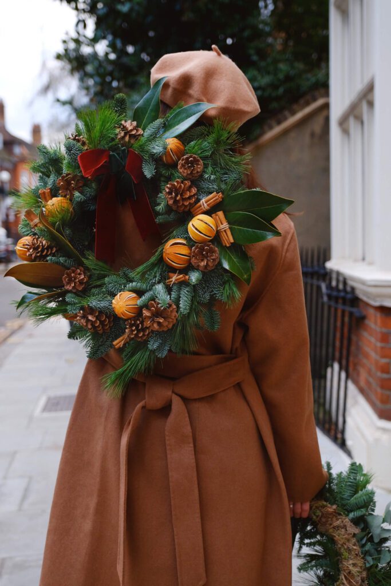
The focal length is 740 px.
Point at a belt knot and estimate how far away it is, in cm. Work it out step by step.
Position in the image: (158, 391)
Endpoints: (155, 409), (160, 376)
Size in the image = √((160 − 155)² + (409 − 376)²) = 33 px
Physical size ≈ 6.7 cm
Distance from the camera = focal length × physical size / size in the image = 740 × 6.7 / 33 = 150.2 cm
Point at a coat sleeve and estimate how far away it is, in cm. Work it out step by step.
Position in the image: (287, 371)
Endpoints: (287, 218), (301, 499)
Size in the image = √((301 − 287)² + (499 − 218)²) = 281 px
Physical size ≈ 59.1 cm
Distance from the camera = focal length × physical size / size in the image = 740 × 59.1 / 281 = 155.6 cm
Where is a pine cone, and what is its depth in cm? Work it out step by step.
Position in the image: (94, 320)
Endpoints: (76, 314), (112, 325)
Size in the image = √((112 − 76)² + (325 − 314)²) = 38 px
Physical size ≈ 7.1 cm
Distance from the camera = focal length × physical size / size in the image = 740 × 7.1 / 38 = 138.3 cm
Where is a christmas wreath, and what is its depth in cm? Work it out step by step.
Position in the image: (153, 199)
Endpoints: (88, 354), (202, 103)
Size in the image = √((202 − 88)² + (354 − 103)²) = 276 px
Physical size ≈ 52.6 cm
Distance from the camera = focal length × physical size / size in the image = 740 × 52.6 / 276 = 141.0 cm
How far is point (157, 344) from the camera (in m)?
1.38
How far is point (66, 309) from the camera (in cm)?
145.5
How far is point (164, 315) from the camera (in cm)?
136.0
